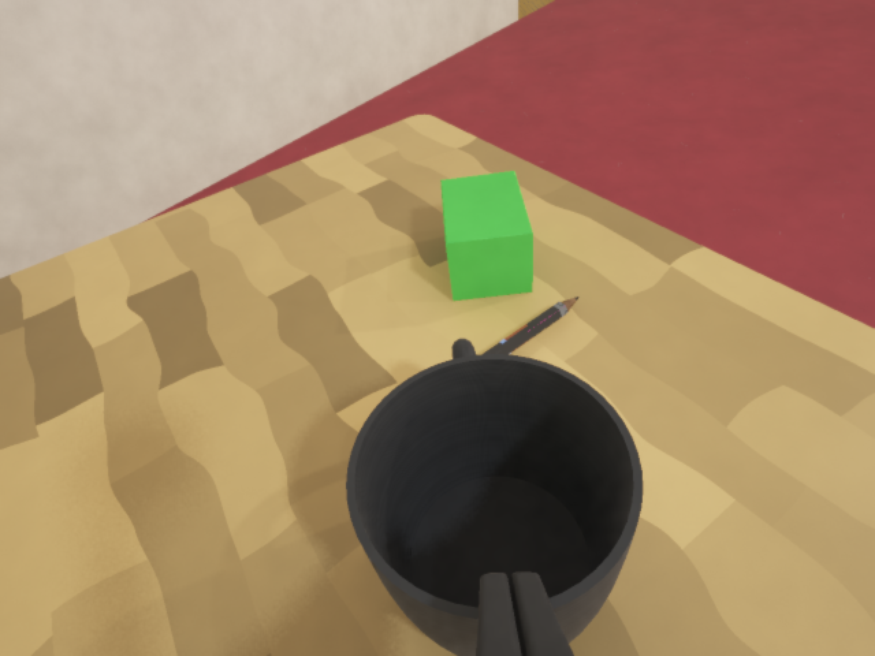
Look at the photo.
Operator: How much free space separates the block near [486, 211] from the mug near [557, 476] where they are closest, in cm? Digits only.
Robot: 9.2
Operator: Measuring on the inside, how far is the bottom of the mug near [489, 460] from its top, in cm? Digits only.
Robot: 7.6
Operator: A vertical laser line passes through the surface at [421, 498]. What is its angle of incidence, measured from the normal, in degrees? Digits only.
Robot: 79
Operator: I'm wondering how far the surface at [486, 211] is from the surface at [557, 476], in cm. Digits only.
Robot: 17.6
